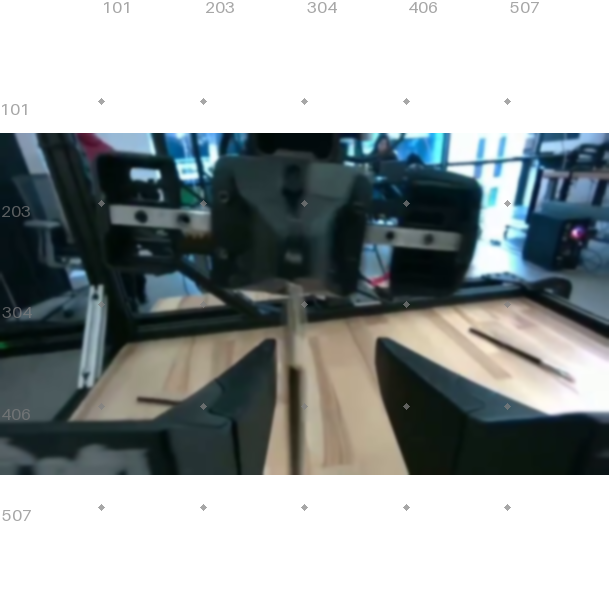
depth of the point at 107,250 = 16.3 centimeters.
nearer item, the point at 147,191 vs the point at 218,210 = The point at 218,210.
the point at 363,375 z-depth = 40.2 centimeters.
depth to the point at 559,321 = 48.8 centimeters.
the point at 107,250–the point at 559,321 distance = 60.8 centimeters.
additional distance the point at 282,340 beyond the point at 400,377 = 39.9 centimeters.
